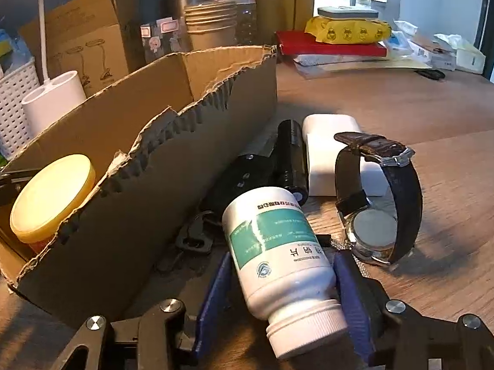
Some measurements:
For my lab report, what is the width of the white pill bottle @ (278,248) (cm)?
3.8 cm
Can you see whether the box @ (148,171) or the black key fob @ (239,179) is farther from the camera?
the black key fob
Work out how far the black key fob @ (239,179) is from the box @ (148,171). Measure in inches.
2.8 in
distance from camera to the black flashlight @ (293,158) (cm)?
19.3 cm
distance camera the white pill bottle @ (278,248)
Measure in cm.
10.6 cm
